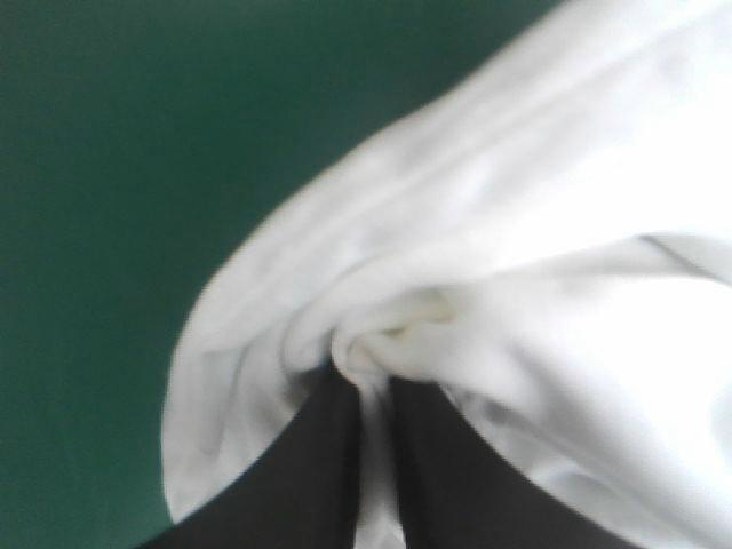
As far as I can tell, the point at x=508, y=399 is 10.1 centimetres from the camera.
Measured from the camera, the point at x=309, y=373 sits behind the point at x=502, y=496 by 4.2 centimetres.
The straight-line distance between the point at x=355, y=494 and the point at x=400, y=22 is 8.5 centimetres.
The photo places the point at x=355, y=494 at a depth of 9.8 centimetres.
The point at x=408, y=308 appears at a camera distance of 10.6 centimetres.
The depth of the point at x=400, y=22 is 10.4 centimetres.
Measured from the camera, the point at x=635, y=57 is 9.3 centimetres away.
Going straight from the point at x=502, y=496 to the point at x=309, y=373 covers 5.1 centimetres.
